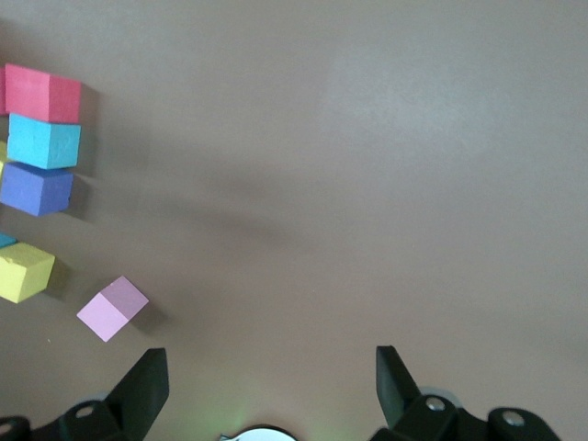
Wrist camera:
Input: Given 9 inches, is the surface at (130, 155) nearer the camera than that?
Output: no
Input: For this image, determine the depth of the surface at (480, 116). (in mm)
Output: 465 millimetres
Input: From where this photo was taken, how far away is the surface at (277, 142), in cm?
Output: 49.7 centimetres
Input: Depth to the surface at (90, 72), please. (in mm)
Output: 500 millimetres
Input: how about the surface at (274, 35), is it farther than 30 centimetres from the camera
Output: yes
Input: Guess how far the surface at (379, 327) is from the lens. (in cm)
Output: 55.2 centimetres
